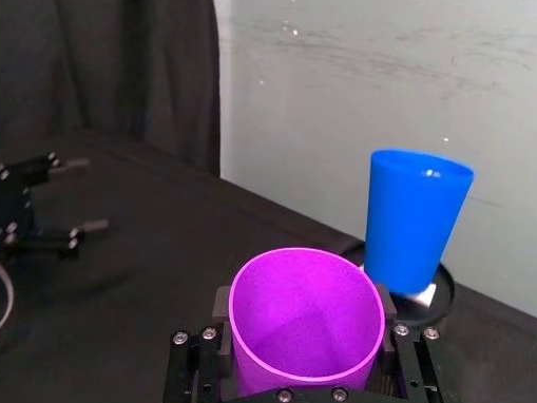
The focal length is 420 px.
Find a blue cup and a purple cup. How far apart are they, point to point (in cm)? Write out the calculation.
Blue cup: pixel (414, 219), depth ~ 24.1 cm
Purple cup: pixel (304, 325), depth ~ 17.4 cm
Gap in the image plane ~ 7.8 cm
Depth gap = 24.1 - 17.4 = 6.7 cm
Distance = sqrt(gap in the image plane**2 + depth gap**2) = sqrt(7.8**2 + 6.7**2) = 10.3 cm
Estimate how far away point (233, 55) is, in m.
0.928
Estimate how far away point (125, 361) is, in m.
0.333
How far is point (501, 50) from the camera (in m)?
0.590
